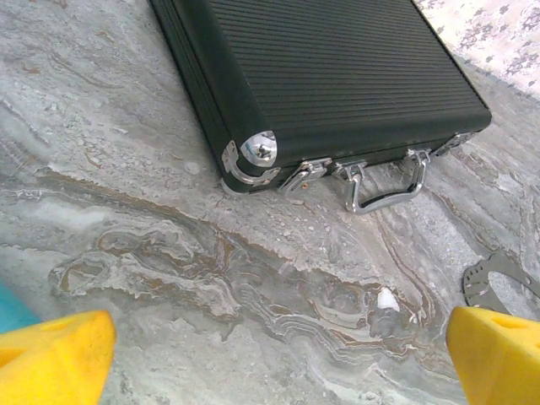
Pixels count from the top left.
sideways move to the chrome handle at pixel (384, 192): 100 millimeters right
the chrome handle at pixel (384, 192) forward offset from fingertips along the tool axis: 218 millimeters
